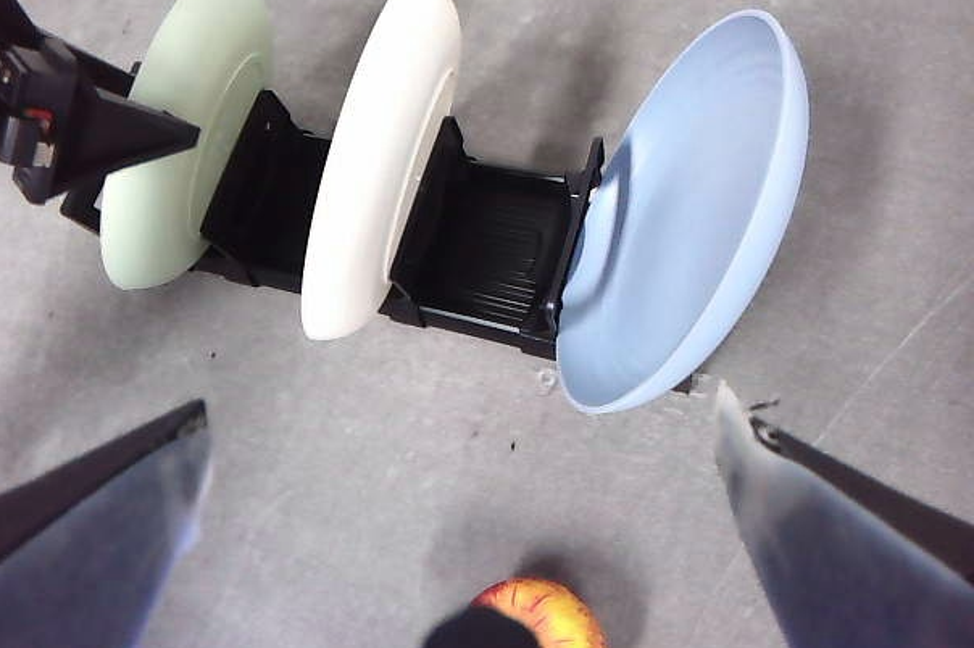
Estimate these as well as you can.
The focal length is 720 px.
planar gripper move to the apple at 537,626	right 3 centimetres, then down 19 centimetres
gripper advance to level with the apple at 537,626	14 centimetres
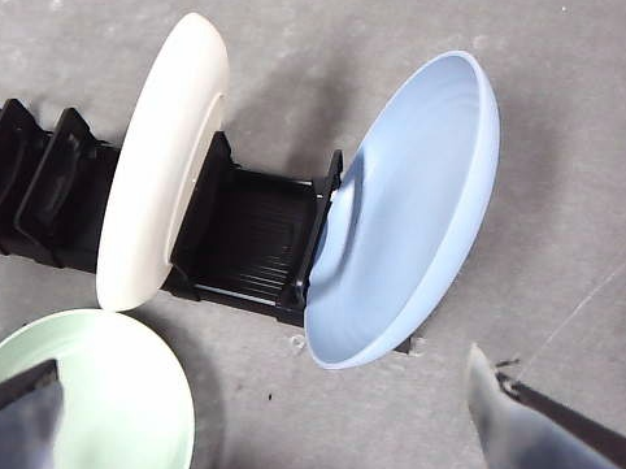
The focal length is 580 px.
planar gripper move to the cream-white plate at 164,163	left 5 centimetres, then up 1 centimetre
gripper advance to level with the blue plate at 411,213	23 centimetres
